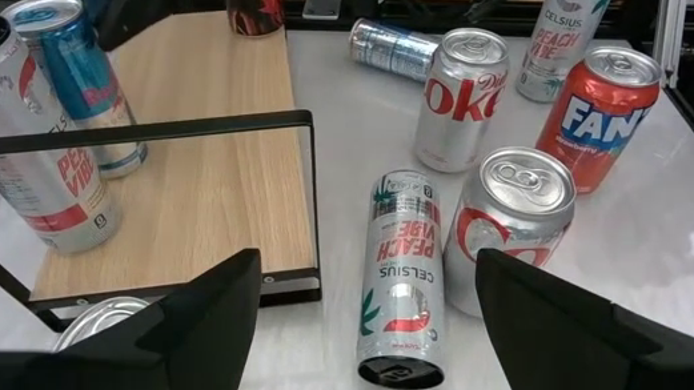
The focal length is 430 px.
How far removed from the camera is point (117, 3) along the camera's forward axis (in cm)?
27.8

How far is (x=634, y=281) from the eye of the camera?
349 mm

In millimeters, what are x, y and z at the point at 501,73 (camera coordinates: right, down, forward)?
(121, -95, 342)

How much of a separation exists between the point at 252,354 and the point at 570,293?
10.43 inches

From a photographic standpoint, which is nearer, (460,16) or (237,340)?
(237,340)

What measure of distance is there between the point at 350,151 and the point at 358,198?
0.213ft

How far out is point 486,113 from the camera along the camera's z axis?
366 millimetres

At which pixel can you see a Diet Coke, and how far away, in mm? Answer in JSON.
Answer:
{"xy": [462, 97], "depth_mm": 350}

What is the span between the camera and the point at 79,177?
10.42 inches

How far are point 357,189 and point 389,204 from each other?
0.274ft

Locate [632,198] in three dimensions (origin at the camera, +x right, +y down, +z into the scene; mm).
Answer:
(262, 4, 407)

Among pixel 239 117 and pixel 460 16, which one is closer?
pixel 239 117

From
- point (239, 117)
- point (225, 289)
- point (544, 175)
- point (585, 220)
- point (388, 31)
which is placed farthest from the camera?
point (388, 31)

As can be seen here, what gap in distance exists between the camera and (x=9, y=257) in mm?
351

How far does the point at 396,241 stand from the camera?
0.300 m

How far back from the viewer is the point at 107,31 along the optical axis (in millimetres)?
276

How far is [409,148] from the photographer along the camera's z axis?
1.460 ft

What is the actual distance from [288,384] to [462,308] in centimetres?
13.3
